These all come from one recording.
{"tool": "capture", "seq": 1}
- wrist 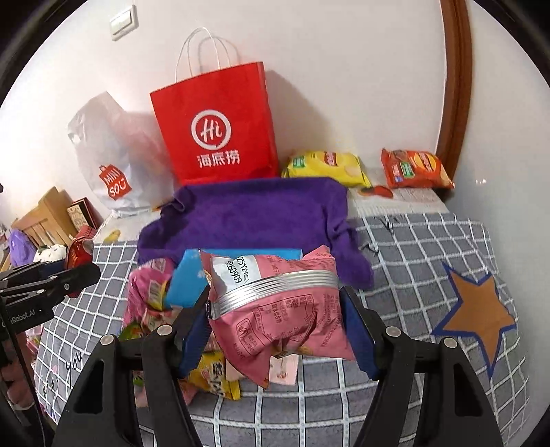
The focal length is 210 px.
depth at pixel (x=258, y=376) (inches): 3.4
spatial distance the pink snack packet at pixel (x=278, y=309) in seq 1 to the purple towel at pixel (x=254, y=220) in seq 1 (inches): 11.7
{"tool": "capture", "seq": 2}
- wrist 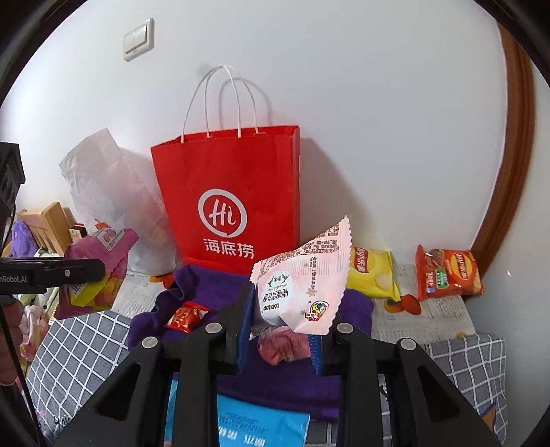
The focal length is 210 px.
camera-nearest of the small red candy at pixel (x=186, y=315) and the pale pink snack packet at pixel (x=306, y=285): pale pink snack packet
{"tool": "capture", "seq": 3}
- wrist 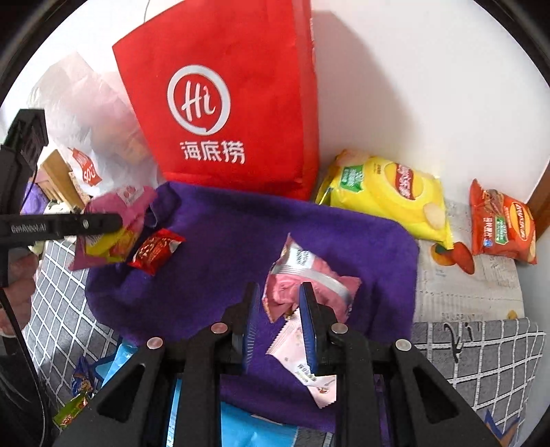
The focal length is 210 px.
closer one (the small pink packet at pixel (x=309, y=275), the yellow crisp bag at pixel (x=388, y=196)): small pink packet
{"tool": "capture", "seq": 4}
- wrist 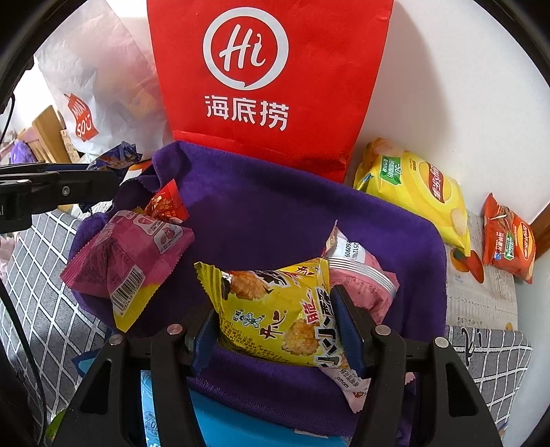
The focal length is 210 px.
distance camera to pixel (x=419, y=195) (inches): 7.9
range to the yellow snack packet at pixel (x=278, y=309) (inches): 3.4
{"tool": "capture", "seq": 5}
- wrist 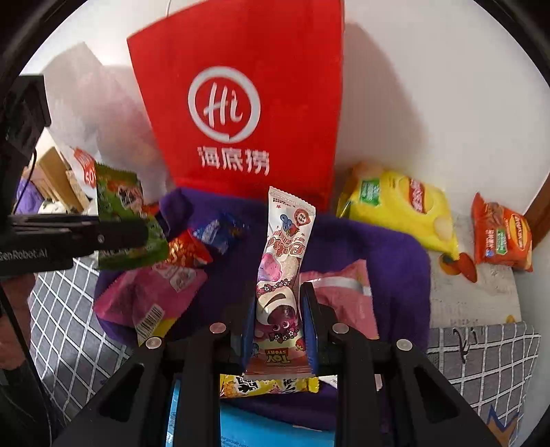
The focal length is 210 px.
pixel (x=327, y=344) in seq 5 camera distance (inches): 2.8
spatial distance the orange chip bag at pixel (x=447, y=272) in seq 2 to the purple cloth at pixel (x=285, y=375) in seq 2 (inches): 14.6
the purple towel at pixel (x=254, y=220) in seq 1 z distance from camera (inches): 14.7
